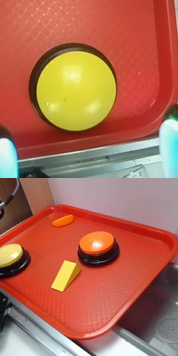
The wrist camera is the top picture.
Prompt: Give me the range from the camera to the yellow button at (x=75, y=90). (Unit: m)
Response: Roughly 0.164 m.

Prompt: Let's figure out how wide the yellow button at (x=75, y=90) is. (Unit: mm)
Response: It's about 76 mm across.

